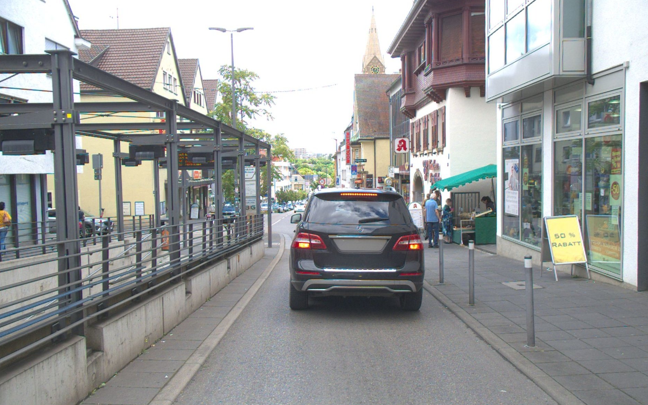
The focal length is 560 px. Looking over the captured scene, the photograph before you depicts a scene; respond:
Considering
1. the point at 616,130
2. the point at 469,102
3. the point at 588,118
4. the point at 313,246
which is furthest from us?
the point at 469,102

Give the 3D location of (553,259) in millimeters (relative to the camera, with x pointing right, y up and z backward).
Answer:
(4404, -1049, -10639)

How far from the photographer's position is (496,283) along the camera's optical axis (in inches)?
402

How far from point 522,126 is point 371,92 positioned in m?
47.4

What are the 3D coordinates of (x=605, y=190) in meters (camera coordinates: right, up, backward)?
(4.88, 0.19, -9.59)

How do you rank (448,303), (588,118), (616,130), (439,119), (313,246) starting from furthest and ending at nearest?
(439,119), (588,118), (616,130), (448,303), (313,246)

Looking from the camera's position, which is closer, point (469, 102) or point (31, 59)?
point (31, 59)

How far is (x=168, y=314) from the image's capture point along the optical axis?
6.40m

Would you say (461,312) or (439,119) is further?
(439,119)

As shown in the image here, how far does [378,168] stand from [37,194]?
38328 mm

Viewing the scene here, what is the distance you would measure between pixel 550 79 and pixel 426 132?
50.7 ft

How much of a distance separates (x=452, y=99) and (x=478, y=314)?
14.6 meters

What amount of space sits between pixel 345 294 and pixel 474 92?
15.4 m

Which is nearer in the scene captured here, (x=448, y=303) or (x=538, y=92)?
(x=448, y=303)

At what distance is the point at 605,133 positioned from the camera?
9589 millimetres

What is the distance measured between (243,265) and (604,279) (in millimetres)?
6998

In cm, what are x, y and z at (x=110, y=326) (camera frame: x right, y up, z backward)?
(-180, -100, -472)

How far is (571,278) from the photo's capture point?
10273 mm

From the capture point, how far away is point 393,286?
7289 millimetres

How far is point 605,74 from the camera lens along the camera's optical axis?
9597 millimetres

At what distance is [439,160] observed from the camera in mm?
23422

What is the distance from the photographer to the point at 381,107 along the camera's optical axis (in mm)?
58948

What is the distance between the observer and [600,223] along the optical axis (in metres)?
10.4
